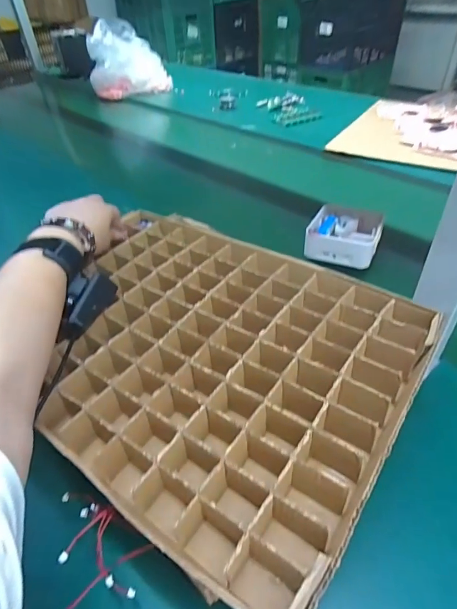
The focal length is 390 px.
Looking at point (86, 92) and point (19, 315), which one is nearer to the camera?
point (19, 315)

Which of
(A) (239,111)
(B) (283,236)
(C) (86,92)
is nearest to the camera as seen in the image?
(B) (283,236)

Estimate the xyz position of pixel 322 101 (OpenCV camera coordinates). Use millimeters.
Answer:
(265, -571, 1086)

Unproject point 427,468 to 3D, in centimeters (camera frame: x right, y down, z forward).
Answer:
(22.2, 18.2, 42.8)

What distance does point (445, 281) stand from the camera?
0.33m

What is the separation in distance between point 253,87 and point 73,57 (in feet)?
2.35

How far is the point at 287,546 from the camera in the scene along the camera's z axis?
0.27 meters

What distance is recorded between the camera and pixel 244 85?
1224 mm

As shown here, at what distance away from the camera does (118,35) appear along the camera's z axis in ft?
3.91

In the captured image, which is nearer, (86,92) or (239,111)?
(239,111)

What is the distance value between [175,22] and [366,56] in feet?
3.96

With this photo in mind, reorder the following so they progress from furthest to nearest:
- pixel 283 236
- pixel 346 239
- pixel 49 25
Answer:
1. pixel 49 25
2. pixel 283 236
3. pixel 346 239

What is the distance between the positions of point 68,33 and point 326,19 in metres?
1.68

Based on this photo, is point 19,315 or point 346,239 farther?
point 346,239

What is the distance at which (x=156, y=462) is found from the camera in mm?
277

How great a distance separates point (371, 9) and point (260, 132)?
6.338 ft

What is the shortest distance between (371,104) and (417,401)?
904 mm

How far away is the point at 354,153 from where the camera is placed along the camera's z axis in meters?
0.82

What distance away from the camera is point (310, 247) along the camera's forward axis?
1.856 feet

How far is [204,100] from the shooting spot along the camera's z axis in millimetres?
1154

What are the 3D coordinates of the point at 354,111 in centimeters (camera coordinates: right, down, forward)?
(33.1, -50.7, 101.2)

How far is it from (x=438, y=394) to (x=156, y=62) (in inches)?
49.90

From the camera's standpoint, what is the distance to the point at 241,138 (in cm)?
93.8
